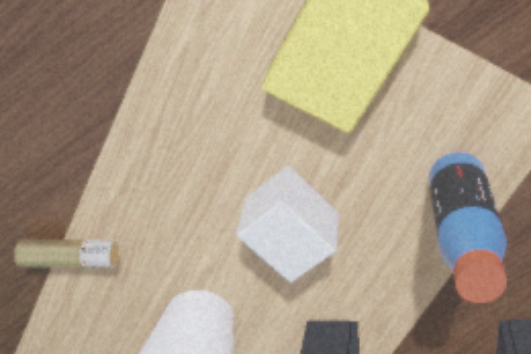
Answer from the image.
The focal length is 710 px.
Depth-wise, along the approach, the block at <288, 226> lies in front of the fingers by 27.7 centimeters.
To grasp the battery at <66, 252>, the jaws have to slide left.
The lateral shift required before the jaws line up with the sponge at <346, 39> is 3.1 centimeters left.
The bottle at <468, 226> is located 28.1 centimeters from the end effector's fingertips.
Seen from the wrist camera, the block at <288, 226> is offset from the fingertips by 7.1 centimeters left.
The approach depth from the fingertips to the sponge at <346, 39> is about 29.6 centimeters.
